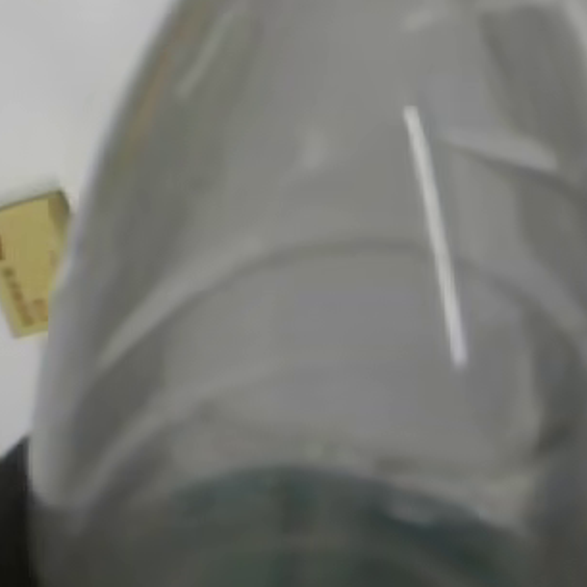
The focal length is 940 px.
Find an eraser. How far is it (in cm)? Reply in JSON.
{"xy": [20, 262], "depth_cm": 23.8}
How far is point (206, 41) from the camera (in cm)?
24.3
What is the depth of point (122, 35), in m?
0.24
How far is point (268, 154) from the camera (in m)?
0.25
